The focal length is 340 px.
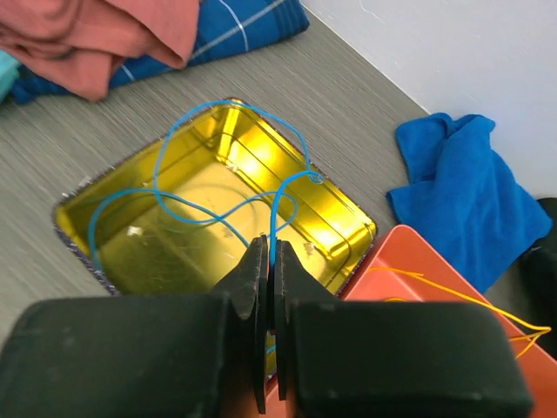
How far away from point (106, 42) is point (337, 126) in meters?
0.236

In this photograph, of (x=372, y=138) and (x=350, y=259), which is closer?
(x=350, y=259)

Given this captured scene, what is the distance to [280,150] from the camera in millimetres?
291

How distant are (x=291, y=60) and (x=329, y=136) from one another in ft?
0.365

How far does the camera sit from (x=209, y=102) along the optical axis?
1.123 ft

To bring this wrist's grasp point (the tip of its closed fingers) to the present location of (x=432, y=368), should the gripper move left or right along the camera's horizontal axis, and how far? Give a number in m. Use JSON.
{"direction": "right", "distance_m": 0.017}

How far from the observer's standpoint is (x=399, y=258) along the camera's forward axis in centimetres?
30.2

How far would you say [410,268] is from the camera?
302mm

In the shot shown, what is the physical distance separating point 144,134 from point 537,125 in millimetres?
414

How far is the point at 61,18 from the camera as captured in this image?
0.255m

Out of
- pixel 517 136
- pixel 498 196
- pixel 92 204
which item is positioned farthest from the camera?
pixel 517 136

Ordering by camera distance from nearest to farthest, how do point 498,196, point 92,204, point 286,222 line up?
1. point 92,204
2. point 286,222
3. point 498,196

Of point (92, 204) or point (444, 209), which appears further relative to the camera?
point (444, 209)

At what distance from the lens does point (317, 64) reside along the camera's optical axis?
1.371 ft

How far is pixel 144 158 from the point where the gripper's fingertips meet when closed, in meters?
0.145

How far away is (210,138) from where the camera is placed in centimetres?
30.4

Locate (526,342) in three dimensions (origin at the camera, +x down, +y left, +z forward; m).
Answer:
(0.106, -0.195, 0.267)

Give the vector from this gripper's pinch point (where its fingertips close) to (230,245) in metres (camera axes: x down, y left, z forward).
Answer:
(0.012, 0.038, 0.133)

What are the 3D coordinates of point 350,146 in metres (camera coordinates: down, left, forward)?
(-0.068, -0.078, 0.376)

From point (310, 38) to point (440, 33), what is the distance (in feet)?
0.505

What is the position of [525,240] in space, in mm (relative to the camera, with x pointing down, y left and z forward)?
(33, -252, 346)

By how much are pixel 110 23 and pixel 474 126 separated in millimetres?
357

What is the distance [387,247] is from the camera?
0.992 ft

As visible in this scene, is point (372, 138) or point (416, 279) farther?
point (372, 138)

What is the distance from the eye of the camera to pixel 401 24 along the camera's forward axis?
1.311 feet

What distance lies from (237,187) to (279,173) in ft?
0.133

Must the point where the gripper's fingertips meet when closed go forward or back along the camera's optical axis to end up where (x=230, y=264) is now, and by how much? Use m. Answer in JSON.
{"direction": "forward", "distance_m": 0.126}
